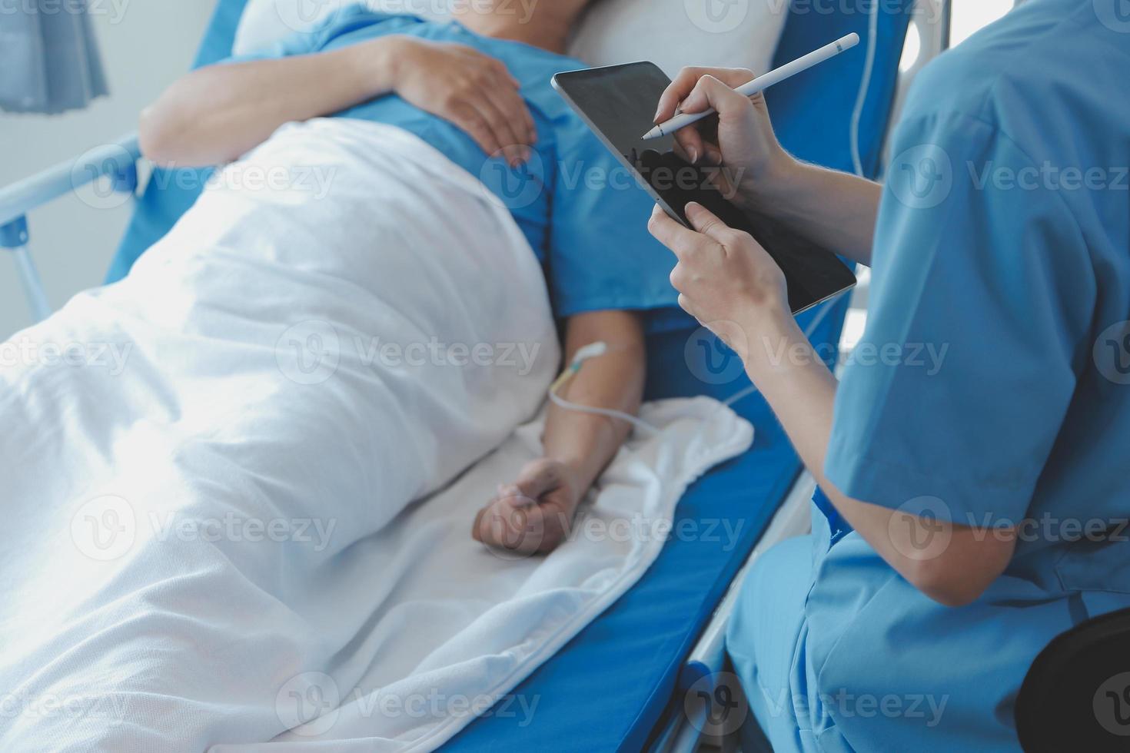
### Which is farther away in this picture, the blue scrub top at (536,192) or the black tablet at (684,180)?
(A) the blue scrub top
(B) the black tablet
(A) the blue scrub top

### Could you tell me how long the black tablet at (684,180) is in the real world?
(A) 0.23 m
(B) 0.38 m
(A) 0.23 m

